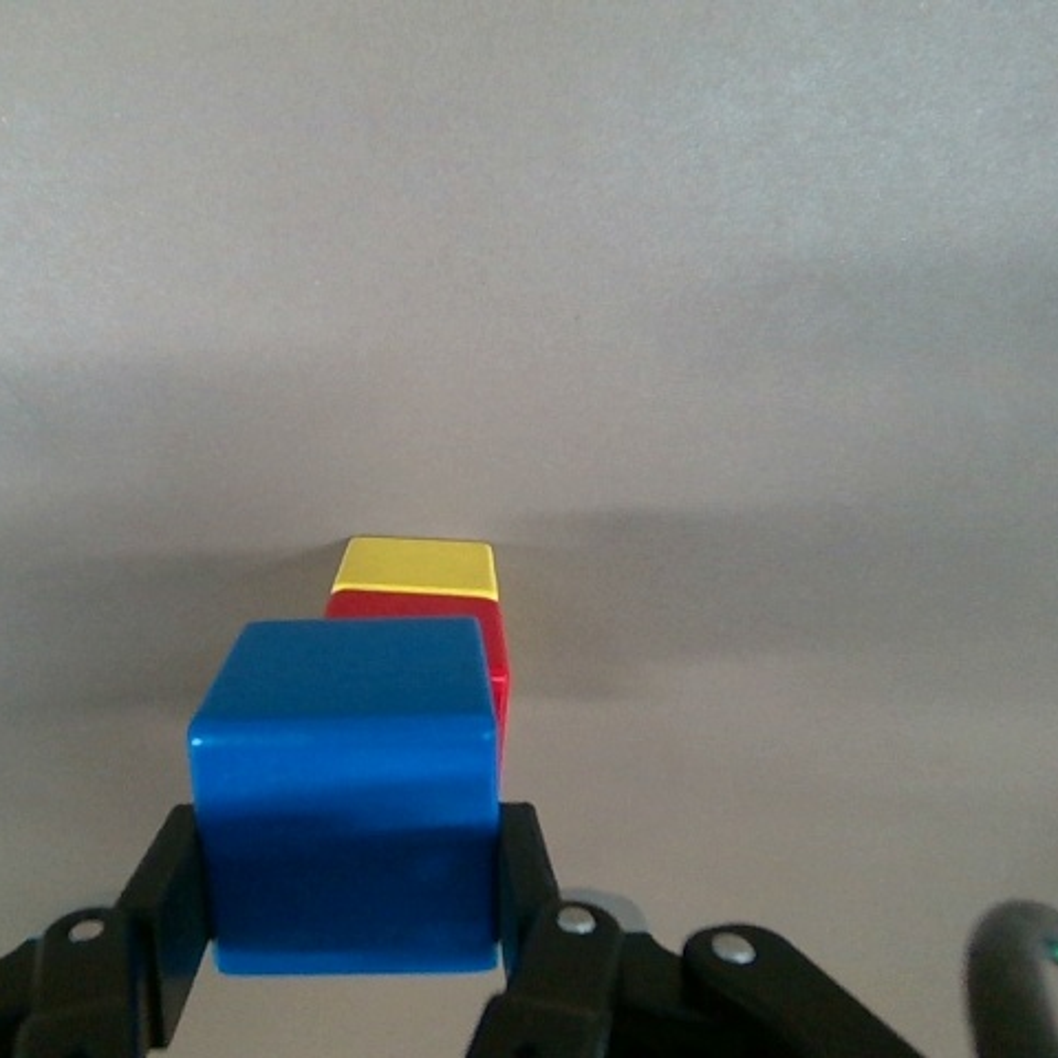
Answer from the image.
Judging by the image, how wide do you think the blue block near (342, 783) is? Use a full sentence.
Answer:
A grasp on the blue block near (342, 783) requires a jaw opening of about 49 millimetres.
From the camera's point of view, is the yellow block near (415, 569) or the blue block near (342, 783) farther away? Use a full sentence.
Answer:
Between the blue block near (342, 783) and the yellow block near (415, 569), the object deeper in the scene is the yellow block.
